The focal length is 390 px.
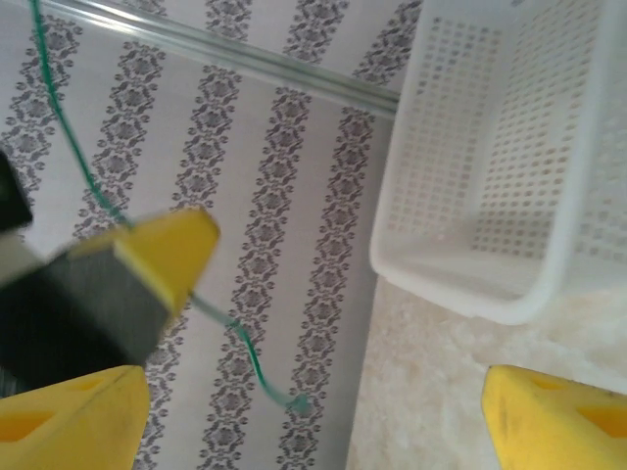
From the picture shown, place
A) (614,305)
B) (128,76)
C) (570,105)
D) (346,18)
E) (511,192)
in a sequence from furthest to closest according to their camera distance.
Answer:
(128,76) → (346,18) → (511,192) → (570,105) → (614,305)

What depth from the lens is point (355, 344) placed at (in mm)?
721

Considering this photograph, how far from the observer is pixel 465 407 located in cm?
39.1

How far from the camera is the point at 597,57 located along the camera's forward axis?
0.198 meters

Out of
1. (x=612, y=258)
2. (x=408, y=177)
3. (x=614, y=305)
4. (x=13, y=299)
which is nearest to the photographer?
(x=13, y=299)

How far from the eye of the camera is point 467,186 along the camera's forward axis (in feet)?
1.429

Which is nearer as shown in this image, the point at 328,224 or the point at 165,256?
the point at 165,256

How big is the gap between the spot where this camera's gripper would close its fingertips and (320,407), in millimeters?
662

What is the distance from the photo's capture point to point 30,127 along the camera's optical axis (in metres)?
0.615

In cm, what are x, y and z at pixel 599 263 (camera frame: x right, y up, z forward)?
(17.3, -1.5, 23.1)

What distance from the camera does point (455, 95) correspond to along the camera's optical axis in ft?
1.419

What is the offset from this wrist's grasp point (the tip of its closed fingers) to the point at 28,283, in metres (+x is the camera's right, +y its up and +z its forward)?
(-0.119, 0.017, 0.066)

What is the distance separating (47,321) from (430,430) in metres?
0.415

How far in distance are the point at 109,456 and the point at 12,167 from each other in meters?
0.169

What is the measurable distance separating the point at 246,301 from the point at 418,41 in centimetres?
47.8

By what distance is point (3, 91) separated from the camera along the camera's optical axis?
609 millimetres

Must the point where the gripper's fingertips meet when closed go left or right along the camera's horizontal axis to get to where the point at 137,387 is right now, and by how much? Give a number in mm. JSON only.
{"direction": "left", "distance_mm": 42}

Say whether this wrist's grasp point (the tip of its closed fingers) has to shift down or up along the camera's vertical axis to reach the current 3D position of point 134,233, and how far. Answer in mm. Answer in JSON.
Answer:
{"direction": "up", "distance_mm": 38}

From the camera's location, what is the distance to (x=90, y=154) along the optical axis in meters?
0.634

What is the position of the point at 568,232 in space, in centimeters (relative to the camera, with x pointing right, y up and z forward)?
(13.0, 0.3, 19.5)

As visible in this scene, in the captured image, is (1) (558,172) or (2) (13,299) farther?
(1) (558,172)

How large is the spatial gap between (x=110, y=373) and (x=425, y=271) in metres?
0.306

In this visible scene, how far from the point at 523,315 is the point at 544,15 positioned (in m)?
0.342

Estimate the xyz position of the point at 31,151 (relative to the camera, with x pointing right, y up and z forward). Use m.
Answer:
(-0.453, 0.141, 0.613)

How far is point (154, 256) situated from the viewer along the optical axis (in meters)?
0.155

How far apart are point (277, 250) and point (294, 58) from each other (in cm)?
35.0

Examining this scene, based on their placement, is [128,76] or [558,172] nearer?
[558,172]
